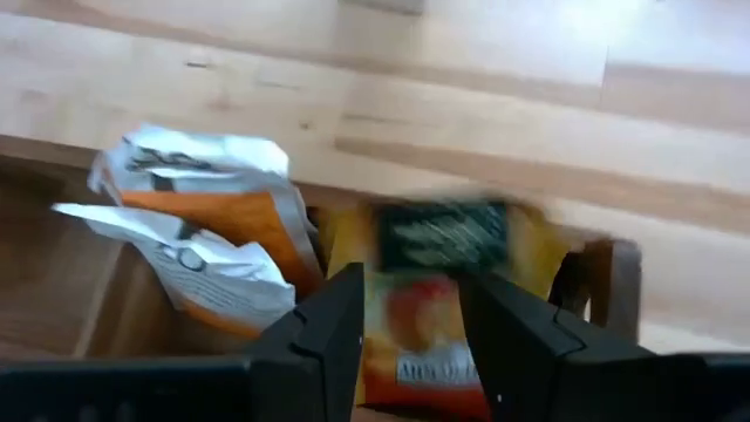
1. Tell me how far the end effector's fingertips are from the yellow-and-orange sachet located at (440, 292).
The fingertips are 1.0 centimetres from the yellow-and-orange sachet located at (440, 292).
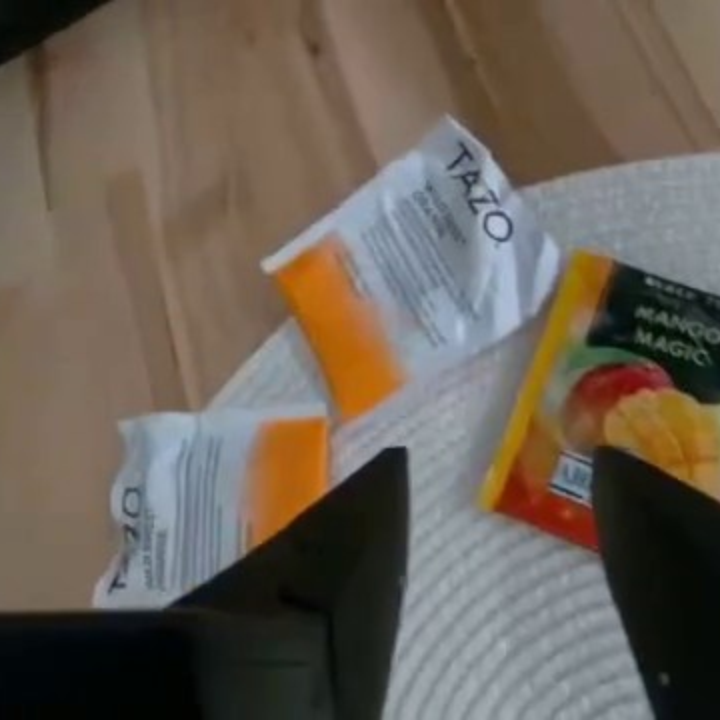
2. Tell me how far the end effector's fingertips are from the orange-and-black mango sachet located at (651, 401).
The fingertips are 8.0 centimetres from the orange-and-black mango sachet located at (651, 401).
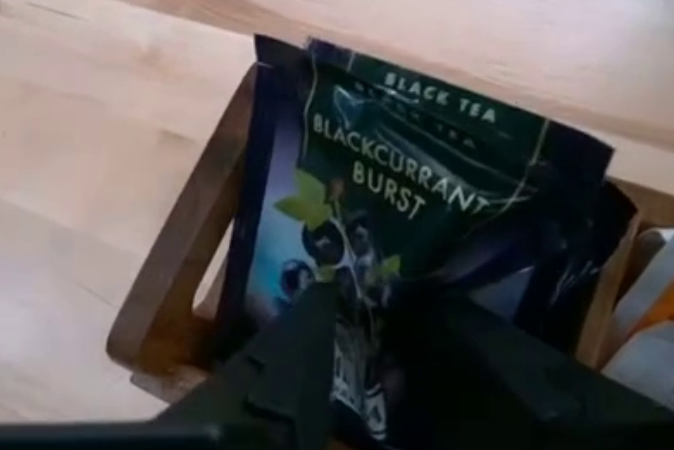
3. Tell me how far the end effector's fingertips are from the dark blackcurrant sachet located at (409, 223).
The fingertips are 2.2 centimetres from the dark blackcurrant sachet located at (409, 223).
